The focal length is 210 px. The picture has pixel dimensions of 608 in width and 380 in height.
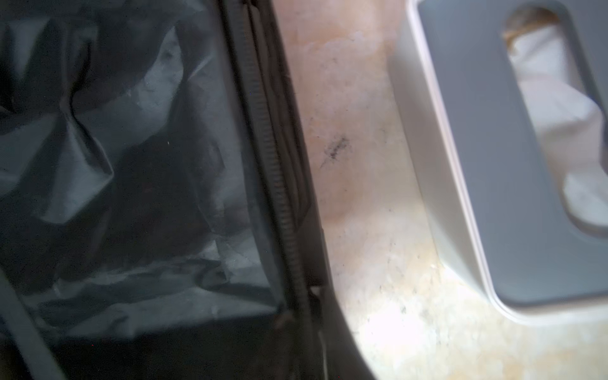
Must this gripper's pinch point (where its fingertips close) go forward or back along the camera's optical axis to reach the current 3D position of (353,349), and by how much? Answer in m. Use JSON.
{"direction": "back", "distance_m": 0.026}

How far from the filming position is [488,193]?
0.111 metres

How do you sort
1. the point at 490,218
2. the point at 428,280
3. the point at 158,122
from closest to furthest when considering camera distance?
1. the point at 490,218
2. the point at 428,280
3. the point at 158,122

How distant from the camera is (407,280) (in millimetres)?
170

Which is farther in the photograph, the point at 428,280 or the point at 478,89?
the point at 428,280

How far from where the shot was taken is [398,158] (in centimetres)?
17.7

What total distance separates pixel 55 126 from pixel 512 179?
36.8cm

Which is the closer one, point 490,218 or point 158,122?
point 490,218

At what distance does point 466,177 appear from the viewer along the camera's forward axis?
0.113 m

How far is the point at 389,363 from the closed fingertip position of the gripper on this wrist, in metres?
0.127

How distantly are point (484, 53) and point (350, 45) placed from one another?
4.03 inches

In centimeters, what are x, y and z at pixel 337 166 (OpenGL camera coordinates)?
(3.0, 1.8, -18.4)

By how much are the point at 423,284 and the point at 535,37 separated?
6.39 inches

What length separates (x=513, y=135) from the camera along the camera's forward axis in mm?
114

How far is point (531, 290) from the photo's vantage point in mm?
105

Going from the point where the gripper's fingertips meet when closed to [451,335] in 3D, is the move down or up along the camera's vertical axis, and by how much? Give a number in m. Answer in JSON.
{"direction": "down", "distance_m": 0.055}

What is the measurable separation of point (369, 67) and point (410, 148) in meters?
0.074

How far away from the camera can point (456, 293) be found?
0.538 ft

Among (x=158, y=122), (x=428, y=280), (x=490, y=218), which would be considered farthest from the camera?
(x=158, y=122)

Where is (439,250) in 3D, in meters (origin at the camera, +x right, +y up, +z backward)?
(0.104, -0.044, -0.162)

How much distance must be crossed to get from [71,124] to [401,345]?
0.350 metres

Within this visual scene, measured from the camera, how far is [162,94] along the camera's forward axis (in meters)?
0.196

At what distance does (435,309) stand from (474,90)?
147 mm

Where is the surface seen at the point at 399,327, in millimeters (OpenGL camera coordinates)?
(77, -103, -169)

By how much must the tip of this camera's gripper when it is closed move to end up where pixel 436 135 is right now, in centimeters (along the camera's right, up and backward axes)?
(7.6, 7.9, -2.6)

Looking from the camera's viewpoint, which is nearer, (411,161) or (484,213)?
(484,213)

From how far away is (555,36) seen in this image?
4.71 inches
